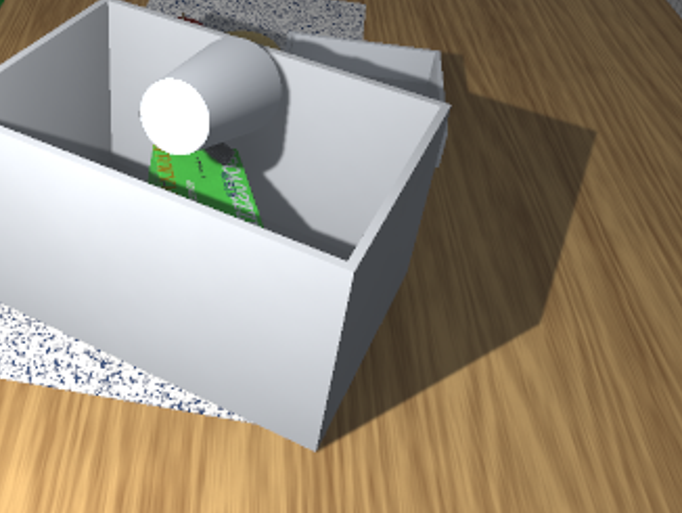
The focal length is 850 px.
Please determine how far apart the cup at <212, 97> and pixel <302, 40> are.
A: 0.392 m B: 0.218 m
A
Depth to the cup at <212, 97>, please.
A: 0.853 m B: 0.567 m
B
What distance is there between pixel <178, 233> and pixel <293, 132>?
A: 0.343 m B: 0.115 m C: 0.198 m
C
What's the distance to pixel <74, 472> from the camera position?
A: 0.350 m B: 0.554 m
B
